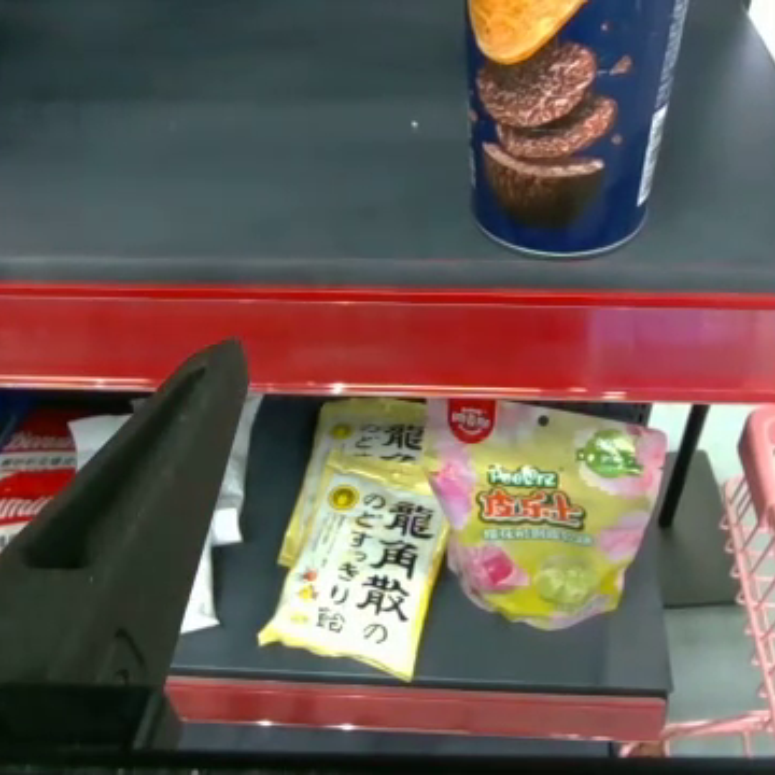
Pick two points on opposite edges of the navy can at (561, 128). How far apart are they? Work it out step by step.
Physical size ≈ 6.3 cm
Endpoints: (472, 128), (661, 128)
Size in the image = 661 - 472 = 189 px
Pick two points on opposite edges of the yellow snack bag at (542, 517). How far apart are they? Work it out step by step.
Physical size ≈ 15.7 cm
Endpoints: (438, 497), (643, 537)
Size in the image = √((643 - 438)² + (537 - 497)²) = 209 px
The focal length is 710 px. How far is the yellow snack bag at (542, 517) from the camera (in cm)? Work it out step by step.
Depth = focal length · physical size / size in the image = 710 · 15.7 / 209 = 53.3 cm
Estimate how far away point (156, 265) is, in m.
0.26
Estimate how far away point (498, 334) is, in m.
0.26
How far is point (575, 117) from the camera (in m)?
0.22
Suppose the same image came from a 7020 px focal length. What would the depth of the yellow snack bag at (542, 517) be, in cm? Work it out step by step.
Depth = focal length · physical size / size in the image = 7020 · 15.7 / 209 = 527.3 cm
